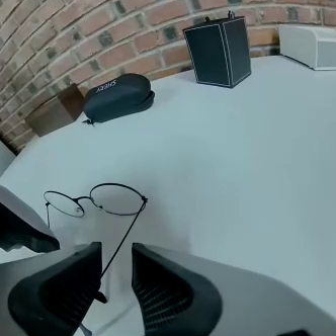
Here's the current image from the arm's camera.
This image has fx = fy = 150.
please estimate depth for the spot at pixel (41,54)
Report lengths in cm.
Around 32.1 cm.
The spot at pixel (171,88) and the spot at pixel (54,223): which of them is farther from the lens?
The spot at pixel (171,88).
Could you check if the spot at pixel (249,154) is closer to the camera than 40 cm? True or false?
True.
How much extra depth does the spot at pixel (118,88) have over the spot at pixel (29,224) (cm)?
Around 17.6 cm.
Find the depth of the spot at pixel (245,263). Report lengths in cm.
Around 10.8 cm.
